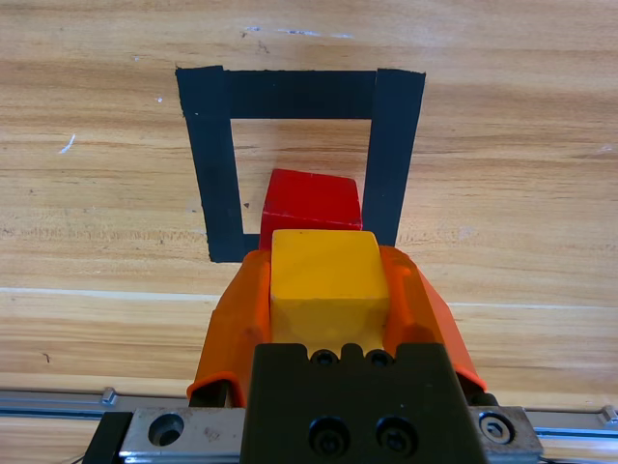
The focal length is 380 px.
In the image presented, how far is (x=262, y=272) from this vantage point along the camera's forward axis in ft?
0.415

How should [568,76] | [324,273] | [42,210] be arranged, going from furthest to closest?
[42,210] > [568,76] > [324,273]

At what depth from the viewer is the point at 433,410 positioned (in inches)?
2.70

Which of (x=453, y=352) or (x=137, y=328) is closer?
(x=453, y=352)

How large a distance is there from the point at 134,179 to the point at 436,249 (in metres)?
0.160

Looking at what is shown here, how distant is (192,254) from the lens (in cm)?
21.3

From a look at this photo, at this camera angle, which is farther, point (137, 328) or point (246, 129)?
point (137, 328)

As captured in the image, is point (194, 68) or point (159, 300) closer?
point (194, 68)

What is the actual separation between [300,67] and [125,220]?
0.400 ft

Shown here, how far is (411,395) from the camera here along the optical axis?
71mm

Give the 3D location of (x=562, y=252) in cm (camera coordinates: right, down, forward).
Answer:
(13.7, 0.7, 20.3)

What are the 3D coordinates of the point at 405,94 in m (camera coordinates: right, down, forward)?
(0.040, -0.061, 0.157)

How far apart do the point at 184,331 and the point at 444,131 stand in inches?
7.84

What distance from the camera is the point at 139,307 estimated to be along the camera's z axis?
0.241 m

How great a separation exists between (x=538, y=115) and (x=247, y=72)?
0.124 metres

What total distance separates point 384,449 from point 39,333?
0.284m

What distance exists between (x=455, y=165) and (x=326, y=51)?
0.255 ft

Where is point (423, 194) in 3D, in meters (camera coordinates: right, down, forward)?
(0.056, -0.022, 0.185)

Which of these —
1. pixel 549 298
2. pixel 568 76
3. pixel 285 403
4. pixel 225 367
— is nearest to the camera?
pixel 285 403

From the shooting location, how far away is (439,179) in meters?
0.180

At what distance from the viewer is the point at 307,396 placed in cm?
7.1

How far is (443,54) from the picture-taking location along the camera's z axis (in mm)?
148

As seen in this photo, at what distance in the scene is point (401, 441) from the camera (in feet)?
0.221
